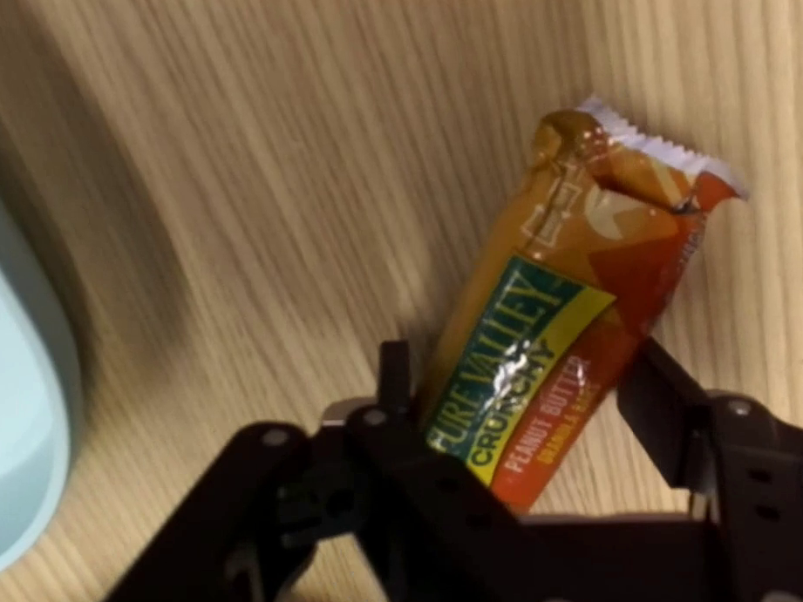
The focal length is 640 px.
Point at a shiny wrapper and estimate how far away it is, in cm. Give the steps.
Location: (562, 288)
Edges: (485, 245), (637, 350)
Size in the image = sqrt((637 - 485)^2 + (350 - 245)^2) = 185 px
Actual size: about 4.2 cm
Depth = focal length * actual size / size in the image = 640 * 4.2 / 185 = 14.5 cm
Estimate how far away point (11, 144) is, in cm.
15.3
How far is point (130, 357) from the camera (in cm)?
17.4
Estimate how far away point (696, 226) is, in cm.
13.5
